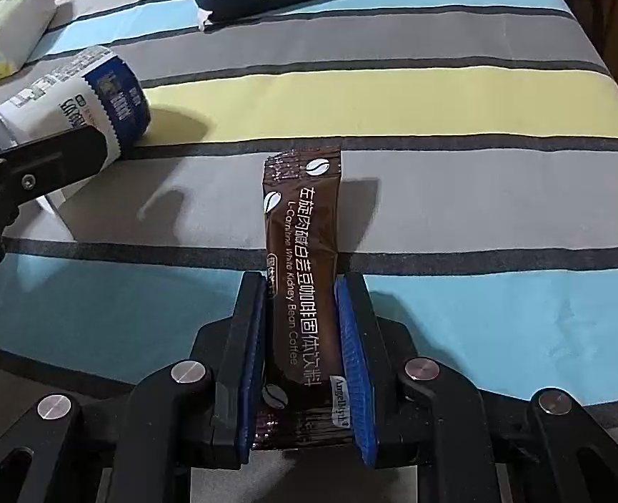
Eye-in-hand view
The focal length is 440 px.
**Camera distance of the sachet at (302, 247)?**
Around 0.126 m.

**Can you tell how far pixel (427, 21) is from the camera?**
Around 0.203 m.

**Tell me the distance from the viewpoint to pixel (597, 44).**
Around 0.662 m.

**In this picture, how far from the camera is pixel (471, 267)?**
Around 0.132 m.

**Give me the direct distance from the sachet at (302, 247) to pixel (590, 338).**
Around 0.093 m.

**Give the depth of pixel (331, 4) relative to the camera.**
Around 0.225 m.

